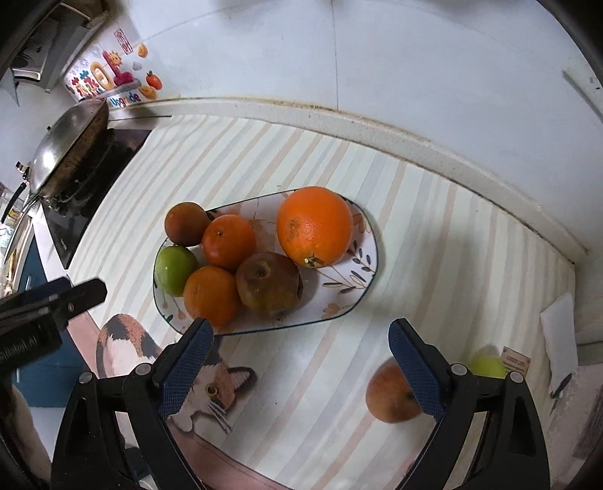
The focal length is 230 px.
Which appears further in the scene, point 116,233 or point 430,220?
point 116,233

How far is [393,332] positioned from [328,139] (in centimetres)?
32.6

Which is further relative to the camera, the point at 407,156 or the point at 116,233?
the point at 116,233

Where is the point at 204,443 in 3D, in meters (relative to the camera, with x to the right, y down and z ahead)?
(-0.123, 0.239, 0.206)

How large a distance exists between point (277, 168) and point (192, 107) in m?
0.295

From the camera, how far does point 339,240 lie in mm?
207

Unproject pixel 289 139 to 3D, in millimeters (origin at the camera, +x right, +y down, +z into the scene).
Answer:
(-17, -190, 349)

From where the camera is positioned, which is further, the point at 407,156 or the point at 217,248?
the point at 407,156

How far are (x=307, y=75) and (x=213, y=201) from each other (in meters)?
0.234

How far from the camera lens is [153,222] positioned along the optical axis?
1.082 ft

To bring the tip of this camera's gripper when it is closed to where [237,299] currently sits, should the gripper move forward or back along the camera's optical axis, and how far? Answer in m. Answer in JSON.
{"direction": "forward", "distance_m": 0.101}

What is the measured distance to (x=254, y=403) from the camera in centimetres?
22.4

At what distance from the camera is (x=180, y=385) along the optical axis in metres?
0.074

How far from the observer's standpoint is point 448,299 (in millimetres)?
237

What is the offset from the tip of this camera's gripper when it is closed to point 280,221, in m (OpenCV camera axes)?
(-0.020, -0.070, 0.093)

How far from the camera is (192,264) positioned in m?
0.246

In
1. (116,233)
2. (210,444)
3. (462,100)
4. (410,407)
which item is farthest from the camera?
(116,233)

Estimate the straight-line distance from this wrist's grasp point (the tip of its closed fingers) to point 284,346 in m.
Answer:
0.133

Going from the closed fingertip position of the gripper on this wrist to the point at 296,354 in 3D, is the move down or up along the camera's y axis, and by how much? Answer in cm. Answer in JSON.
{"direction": "down", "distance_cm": 7.2}

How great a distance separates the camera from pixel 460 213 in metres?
0.271

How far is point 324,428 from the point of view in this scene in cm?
20.5

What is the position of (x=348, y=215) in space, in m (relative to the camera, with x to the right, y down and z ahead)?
(0.045, -0.038, 0.213)

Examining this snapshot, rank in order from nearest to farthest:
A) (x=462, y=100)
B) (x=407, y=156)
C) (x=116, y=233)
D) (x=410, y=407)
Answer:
(x=410, y=407)
(x=462, y=100)
(x=407, y=156)
(x=116, y=233)

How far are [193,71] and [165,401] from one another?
50.1 centimetres

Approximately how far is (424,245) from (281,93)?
316mm

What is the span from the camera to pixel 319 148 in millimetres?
335

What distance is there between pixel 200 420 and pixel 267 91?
0.497m
